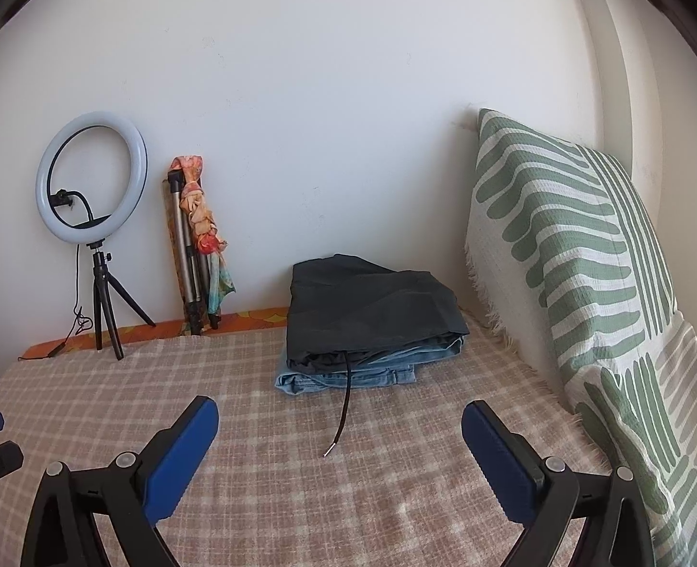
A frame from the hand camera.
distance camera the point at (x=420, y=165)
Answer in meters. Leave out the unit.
0.544
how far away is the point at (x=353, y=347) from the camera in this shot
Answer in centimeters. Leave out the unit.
35.1
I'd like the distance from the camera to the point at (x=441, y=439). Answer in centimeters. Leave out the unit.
29.9
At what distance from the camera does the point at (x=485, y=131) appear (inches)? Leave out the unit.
18.8
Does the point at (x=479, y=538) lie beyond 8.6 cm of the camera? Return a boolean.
True
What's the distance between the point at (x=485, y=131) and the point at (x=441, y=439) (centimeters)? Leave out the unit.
53.7
